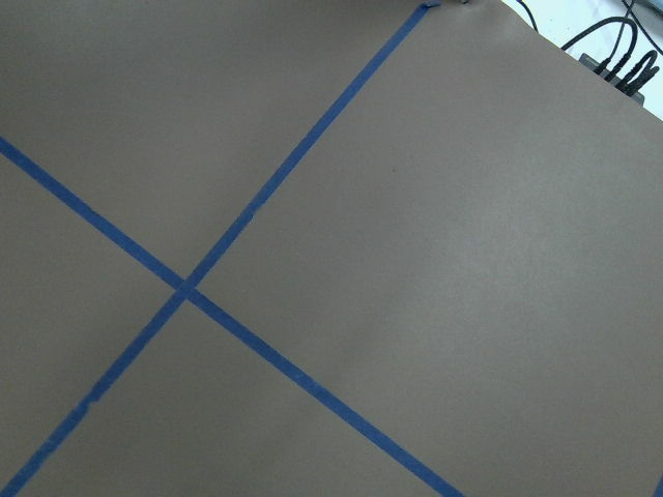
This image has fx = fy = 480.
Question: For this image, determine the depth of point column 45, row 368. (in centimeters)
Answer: Around 34.0 centimeters.

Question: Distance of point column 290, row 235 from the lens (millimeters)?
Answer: 388 millimeters, roughly.

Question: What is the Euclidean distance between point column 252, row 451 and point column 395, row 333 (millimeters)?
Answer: approx 137 millimeters

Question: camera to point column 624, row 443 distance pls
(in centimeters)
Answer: The camera is 37.9 centimeters from point column 624, row 443.

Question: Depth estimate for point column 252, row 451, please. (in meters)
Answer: About 0.344 meters.

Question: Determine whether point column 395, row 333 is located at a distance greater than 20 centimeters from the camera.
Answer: Yep

